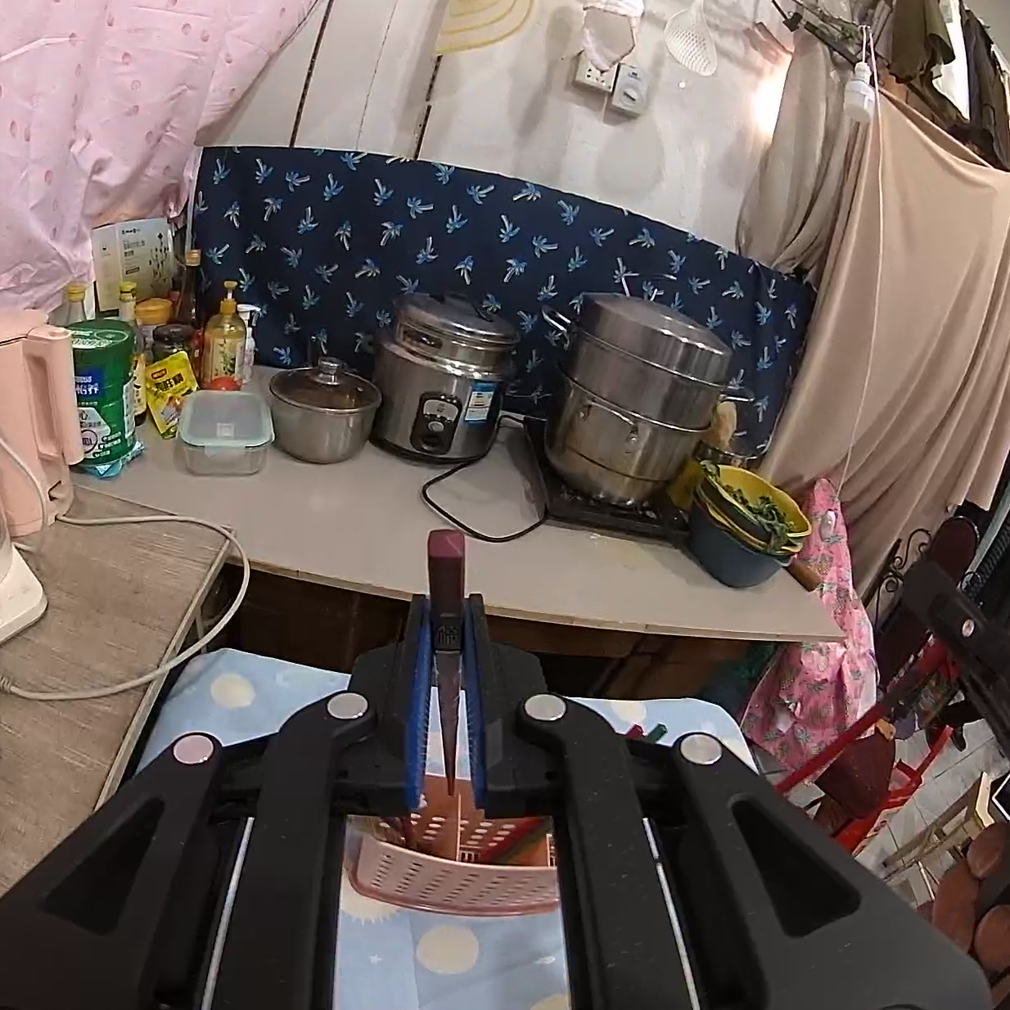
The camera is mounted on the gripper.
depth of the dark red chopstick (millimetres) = 107
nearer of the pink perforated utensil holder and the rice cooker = pink perforated utensil holder
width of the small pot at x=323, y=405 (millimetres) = 175
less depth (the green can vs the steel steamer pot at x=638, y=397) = green can
